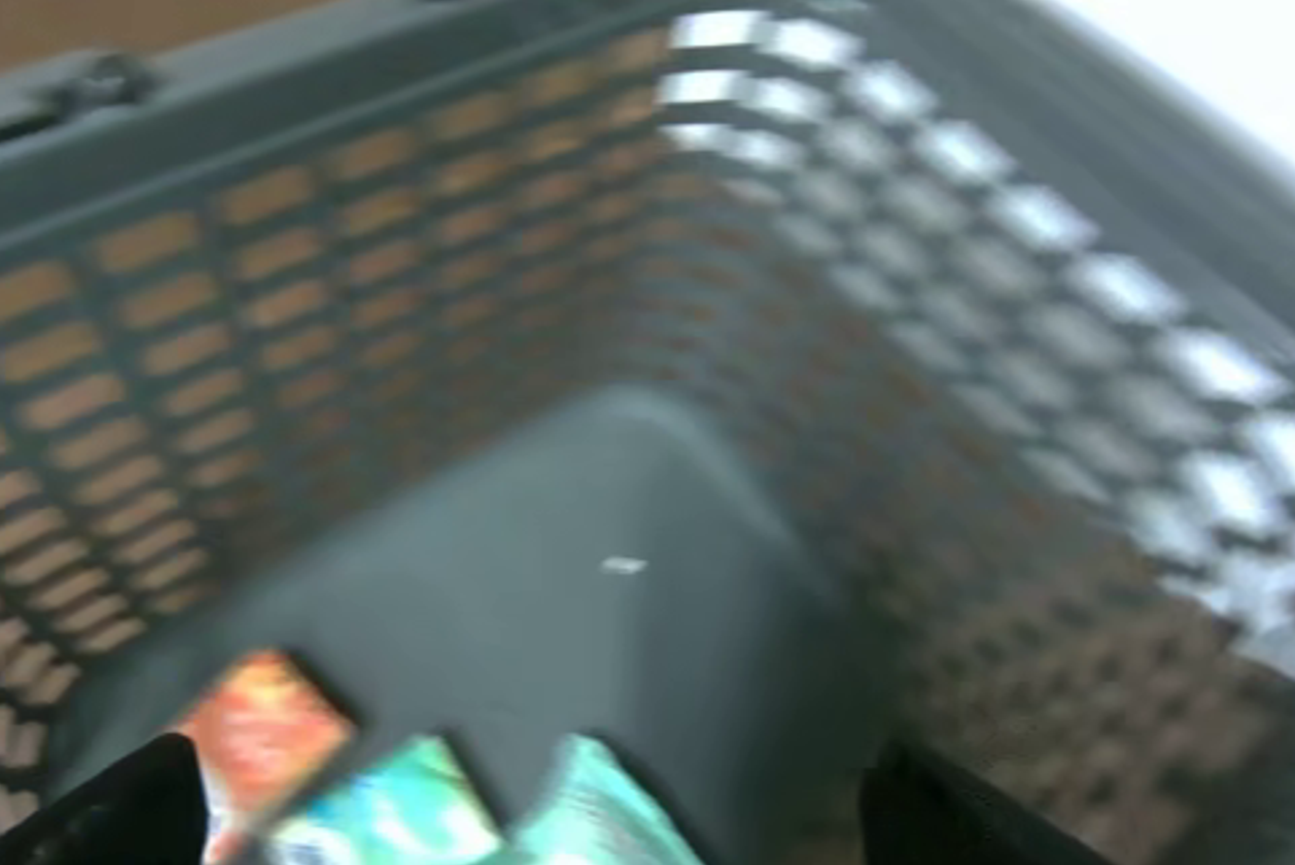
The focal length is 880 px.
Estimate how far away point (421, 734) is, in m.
0.383
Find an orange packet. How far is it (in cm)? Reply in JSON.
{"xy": [267, 731], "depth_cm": 34.7}
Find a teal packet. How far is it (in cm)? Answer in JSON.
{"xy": [394, 831], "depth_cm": 33.6}
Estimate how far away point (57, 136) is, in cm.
20.4
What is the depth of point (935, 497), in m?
0.368
